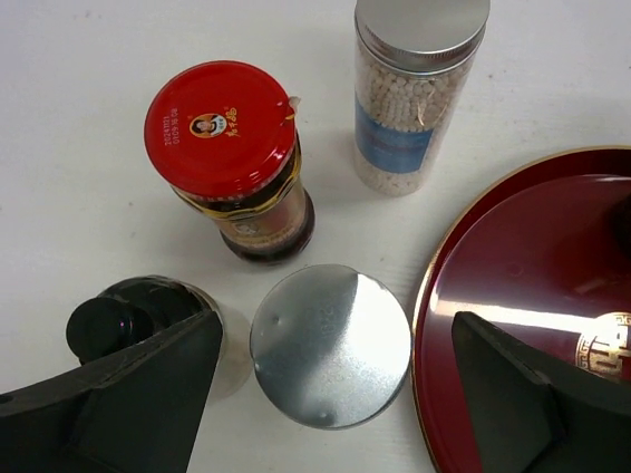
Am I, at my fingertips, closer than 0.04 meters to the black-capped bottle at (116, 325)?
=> no
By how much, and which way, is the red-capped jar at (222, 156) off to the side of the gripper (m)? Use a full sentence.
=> I need to move sideways to line up with the red-capped jar at (222, 156), and the move is 0.049 meters left.
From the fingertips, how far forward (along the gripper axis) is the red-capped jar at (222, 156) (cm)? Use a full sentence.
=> To be level with the red-capped jar at (222, 156), the gripper must still advance 7.3 centimeters.
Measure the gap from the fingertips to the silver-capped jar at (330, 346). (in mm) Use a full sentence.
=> The silver-capped jar at (330, 346) lies roughly 9 millimeters from the fingertips.
